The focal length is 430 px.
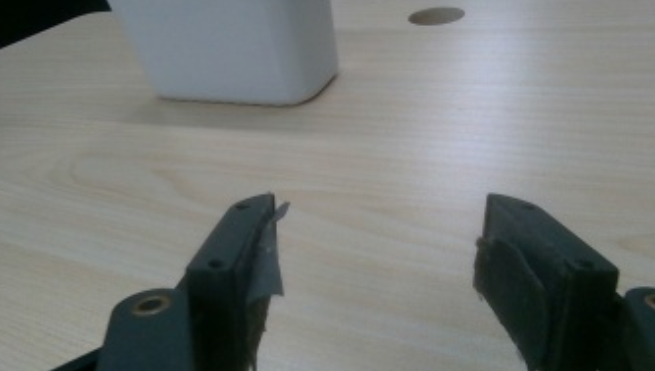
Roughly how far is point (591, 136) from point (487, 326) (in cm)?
12.8

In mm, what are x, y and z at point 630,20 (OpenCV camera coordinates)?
(224, -122, 308)

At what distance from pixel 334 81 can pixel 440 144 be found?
0.369 feet

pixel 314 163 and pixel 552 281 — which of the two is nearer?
pixel 552 281

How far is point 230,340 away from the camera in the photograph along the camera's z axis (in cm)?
7.1

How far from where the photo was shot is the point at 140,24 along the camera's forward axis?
29.4 centimetres

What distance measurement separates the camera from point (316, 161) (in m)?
0.233

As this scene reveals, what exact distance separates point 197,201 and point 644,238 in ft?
0.654

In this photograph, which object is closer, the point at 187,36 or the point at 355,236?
the point at 355,236

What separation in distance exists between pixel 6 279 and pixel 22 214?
54 millimetres

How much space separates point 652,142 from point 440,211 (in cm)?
11.1

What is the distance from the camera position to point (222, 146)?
0.264 meters

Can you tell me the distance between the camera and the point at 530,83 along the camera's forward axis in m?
0.260

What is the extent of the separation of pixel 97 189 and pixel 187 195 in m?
0.062

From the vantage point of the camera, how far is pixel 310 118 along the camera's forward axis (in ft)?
0.890

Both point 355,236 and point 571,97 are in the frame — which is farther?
point 571,97

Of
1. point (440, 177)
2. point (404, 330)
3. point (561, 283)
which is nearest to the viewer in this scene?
point (561, 283)

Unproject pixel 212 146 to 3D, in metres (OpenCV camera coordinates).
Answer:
(-0.070, -0.024, 0.266)

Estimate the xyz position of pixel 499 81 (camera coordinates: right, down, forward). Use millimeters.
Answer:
(109, -66, 268)

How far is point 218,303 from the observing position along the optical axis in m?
0.070

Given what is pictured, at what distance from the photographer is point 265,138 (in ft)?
0.860

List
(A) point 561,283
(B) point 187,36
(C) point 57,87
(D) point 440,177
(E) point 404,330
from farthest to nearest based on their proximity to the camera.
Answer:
1. (C) point 57,87
2. (B) point 187,36
3. (D) point 440,177
4. (E) point 404,330
5. (A) point 561,283

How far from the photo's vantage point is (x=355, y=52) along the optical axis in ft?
1.133
